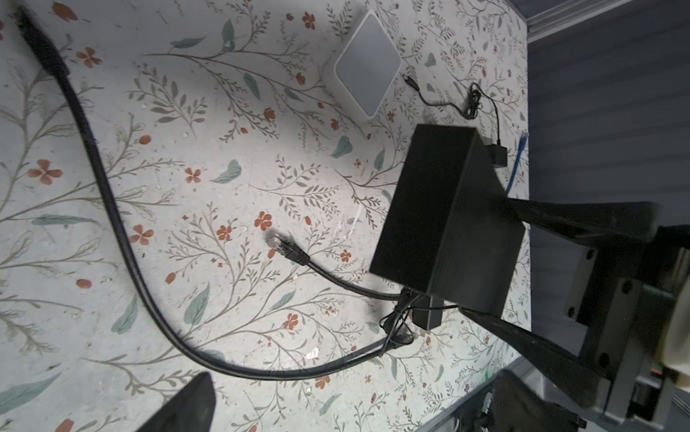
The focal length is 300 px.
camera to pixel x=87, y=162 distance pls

20.6 cm

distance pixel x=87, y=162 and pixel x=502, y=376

25.8 cm

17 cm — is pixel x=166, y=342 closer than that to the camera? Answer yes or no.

no

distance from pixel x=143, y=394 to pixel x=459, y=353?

43.9 cm

